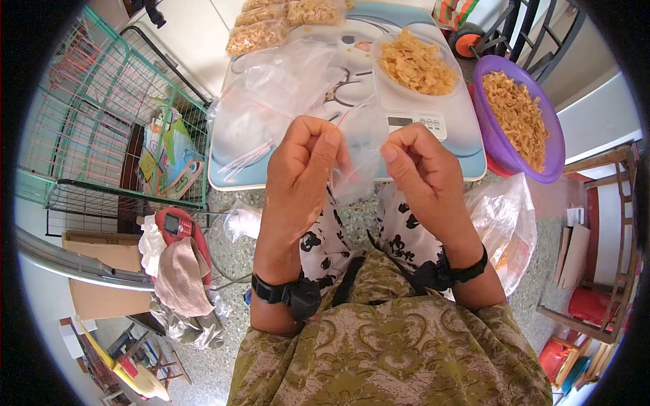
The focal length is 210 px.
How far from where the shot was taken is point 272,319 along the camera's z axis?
9.67 inches

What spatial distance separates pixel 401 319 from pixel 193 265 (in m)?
0.473

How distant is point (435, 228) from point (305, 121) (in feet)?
0.549

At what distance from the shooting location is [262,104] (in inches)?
13.83

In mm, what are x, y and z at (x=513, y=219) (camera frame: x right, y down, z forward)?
(442, 40, 369)

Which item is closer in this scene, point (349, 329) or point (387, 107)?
point (349, 329)

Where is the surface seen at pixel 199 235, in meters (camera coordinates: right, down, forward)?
(-0.358, 0.086, 0.469)

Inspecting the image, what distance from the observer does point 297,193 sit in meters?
0.178

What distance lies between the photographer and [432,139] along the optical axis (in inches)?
6.49

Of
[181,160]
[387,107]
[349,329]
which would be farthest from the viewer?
[181,160]

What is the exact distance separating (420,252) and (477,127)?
0.986 ft

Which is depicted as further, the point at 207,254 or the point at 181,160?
the point at 181,160

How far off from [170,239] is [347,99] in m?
0.626

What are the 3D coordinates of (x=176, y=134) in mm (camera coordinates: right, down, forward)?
(-848, -373, 849)

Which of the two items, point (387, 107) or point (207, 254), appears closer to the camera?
point (387, 107)

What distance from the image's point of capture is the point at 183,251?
1.358ft

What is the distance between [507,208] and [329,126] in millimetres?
458

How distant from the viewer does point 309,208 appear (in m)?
0.184

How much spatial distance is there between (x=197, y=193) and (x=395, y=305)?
3.415ft

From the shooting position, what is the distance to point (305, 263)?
412 mm

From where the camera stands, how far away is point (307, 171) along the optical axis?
0.598 feet

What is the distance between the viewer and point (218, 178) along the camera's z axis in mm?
377

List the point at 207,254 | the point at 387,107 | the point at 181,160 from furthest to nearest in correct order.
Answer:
the point at 181,160, the point at 207,254, the point at 387,107
